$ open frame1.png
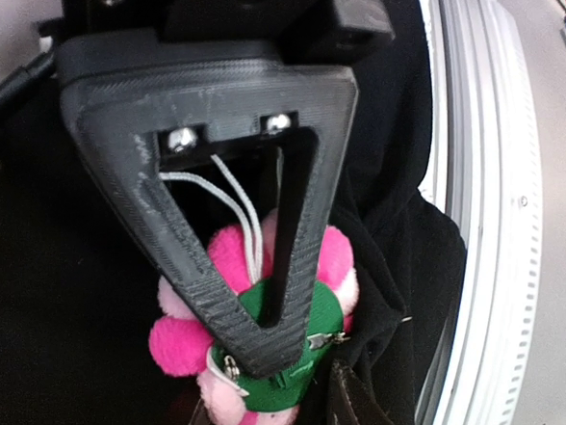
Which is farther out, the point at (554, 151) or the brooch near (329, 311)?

the point at (554, 151)

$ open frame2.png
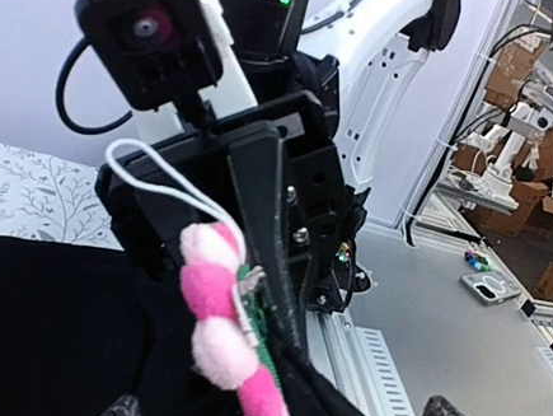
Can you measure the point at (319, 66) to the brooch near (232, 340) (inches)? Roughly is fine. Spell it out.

nine inches

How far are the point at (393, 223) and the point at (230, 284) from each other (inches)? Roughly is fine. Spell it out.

thirty-one inches

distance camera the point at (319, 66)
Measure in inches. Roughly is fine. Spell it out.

twelve inches

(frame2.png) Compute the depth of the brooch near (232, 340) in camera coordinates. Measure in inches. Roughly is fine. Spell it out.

four inches

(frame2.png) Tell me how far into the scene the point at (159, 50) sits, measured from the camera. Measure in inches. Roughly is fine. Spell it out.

five inches

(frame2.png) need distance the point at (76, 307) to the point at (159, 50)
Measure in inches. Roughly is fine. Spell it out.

fourteen inches

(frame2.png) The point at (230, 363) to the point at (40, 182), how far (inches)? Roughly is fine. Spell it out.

twenty-three inches

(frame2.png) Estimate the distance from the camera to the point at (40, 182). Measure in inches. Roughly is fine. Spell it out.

twenty-two inches

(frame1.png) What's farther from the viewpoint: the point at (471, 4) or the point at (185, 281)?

the point at (471, 4)

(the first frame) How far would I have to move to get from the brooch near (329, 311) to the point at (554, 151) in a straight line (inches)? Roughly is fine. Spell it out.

fifteen inches

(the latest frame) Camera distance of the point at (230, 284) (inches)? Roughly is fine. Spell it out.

four inches

